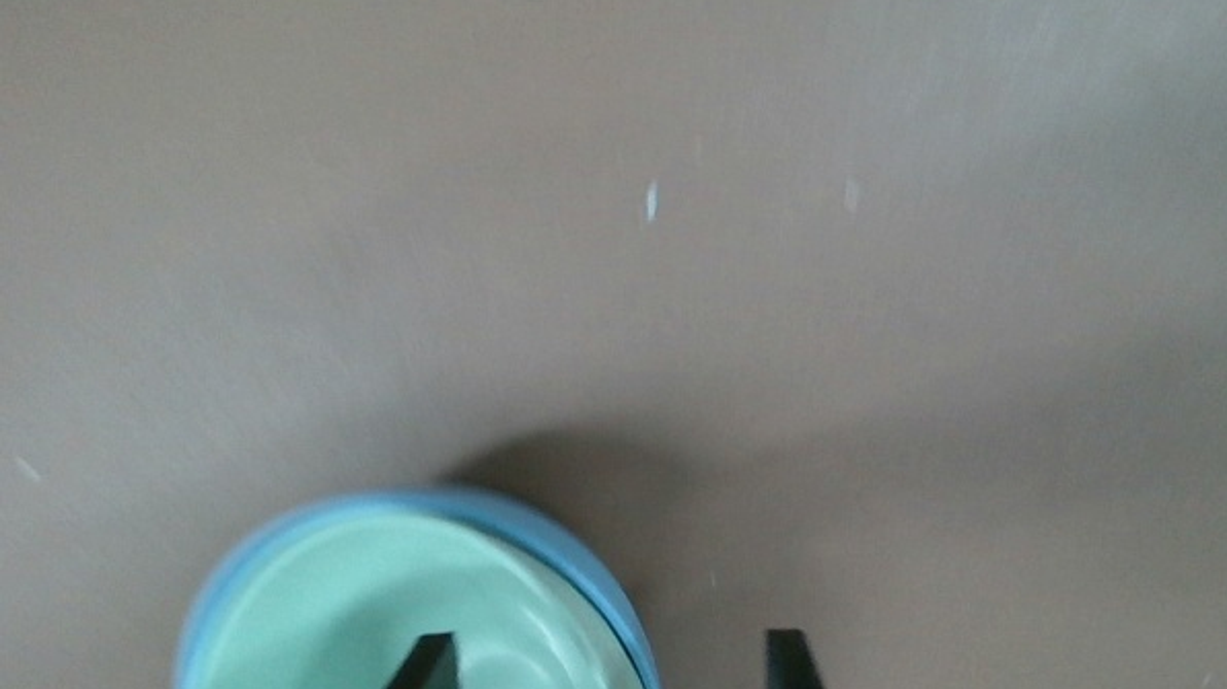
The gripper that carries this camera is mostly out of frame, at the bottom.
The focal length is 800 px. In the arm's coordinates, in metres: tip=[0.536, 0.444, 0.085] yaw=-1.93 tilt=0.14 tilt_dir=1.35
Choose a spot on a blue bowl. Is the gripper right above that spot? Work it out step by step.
Blue bowl: at (608, 601)
Where the gripper would land: (661, 535)
Gap right in the picture ≈ -0.006 m
Gap up in the picture ≈ 0.001 m
Picture right, in the arm's axes = (cos(yaw), sin(yaw)) = (cos(-1.93), sin(-1.93)) = (-0.352, -0.936)
Picture up, in the arm's axes = (-sin(yaw), cos(yaw)) = (0.936, -0.352)
Move = gap right × picture right + gap up × picture up = -0.006 × (-0.352, -0.936) + 0.001 × (0.936, -0.352) = (0.003, 0.005) m
Goal = tip + move = (0.536, 0.444) + (0.003, 0.005) = (0.539, 0.449) m
Length of the move = √(0.003² + 0.005²) = 0.006 m
Lined up (within 0.02 m)? 0.006 < 0.02, so yes
